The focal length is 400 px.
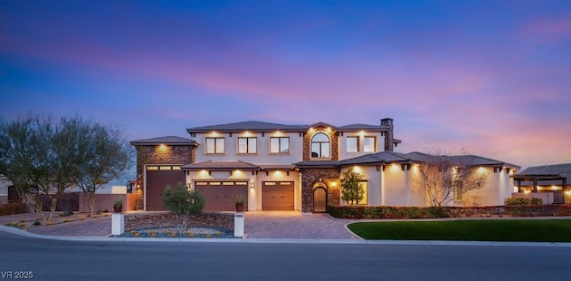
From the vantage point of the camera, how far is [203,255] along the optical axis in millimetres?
14013

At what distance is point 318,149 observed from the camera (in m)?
34.5

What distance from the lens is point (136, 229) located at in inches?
867

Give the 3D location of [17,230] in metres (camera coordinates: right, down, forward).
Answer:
(-14.73, 4.95, 21.82)

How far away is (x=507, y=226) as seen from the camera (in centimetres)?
2235

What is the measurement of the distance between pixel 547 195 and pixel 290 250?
29.7 metres

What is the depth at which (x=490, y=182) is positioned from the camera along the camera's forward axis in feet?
102

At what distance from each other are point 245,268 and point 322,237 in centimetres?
856

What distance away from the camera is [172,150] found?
3387cm

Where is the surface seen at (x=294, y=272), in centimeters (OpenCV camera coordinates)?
(25, 366, 1106)

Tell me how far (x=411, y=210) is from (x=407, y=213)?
32 cm

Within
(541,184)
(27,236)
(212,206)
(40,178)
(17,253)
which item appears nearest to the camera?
(17,253)

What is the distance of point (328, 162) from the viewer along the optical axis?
31.8 metres

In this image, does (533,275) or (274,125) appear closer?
(533,275)

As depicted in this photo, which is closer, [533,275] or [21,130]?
[533,275]

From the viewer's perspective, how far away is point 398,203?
28.5 metres

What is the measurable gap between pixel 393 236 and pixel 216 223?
33.1 ft

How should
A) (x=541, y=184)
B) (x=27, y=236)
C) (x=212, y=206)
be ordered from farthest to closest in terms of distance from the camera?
(x=541, y=184)
(x=212, y=206)
(x=27, y=236)

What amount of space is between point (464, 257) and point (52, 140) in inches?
915

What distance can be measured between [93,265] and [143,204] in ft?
73.9

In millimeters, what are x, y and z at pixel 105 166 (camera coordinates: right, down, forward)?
(-12691, 1820, 27988)

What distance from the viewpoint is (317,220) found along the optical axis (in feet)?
84.1
